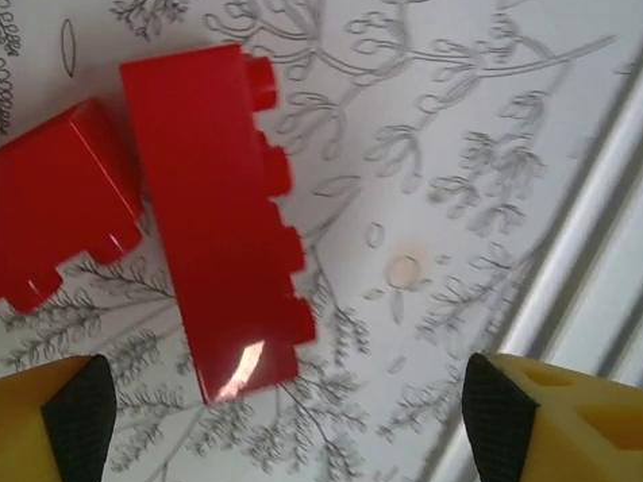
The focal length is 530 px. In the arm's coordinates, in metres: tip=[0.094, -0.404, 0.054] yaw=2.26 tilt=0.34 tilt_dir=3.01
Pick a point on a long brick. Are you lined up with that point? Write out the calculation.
Long brick: at (227, 227)
Going straight down, the gripper lands at: (281, 364)
Error right in the picture: about -0.008 m
Error up in the picture: about 0.028 m
Picture right, in the arm's axes = (cos(yaw), sin(yaw)) = (cos(2.26), sin(2.26)) = (-0.636, 0.772)
Picture up, in the arm's axes = (-sin(yaw), cos(yaw)) = (-0.772, -0.636)
Move = error right * picture right + error up * picture up = -0.008 * (-0.636, 0.772) + 0.028 * (-0.772, -0.636) = (-0.017, -0.024) m
Goal = tip + move = (0.094, -0.404) + (-0.017, -0.024) = (0.077, -0.428) m
Distance to move = sqrt((-0.017)^2 + (-0.024)^2) = 0.029 m
Lined up (within 0.02 m)? 0.029 >= 0.02, so no
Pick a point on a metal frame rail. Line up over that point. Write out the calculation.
Metal frame rail: at (626, 200)
Going straight down, the gripper lands at: (281, 364)
Error right in the picture: about 0.109 m
Error up in the picture: about 0.016 m
Picture right, in the arm's axes = (cos(yaw), sin(yaw)) = (cos(2.26), sin(2.26)) = (-0.636, 0.772)
Picture up, in the arm's axes = (-sin(yaw), cos(yaw)) = (-0.772, -0.636)
Move = error right * picture right + error up * picture up = 0.109 * (-0.636, 0.772) + 0.016 * (-0.772, -0.636) = (-0.082, 0.074) m
Goal = tip + move = (0.094, -0.404) + (-0.082, 0.074) = (0.012, -0.330) m
Distance to move = sqrt((-0.082)^2 + 0.074^2) = 0.110 m
Lined up before moving (within 0.02 m)? 0.110 >= 0.02, so no
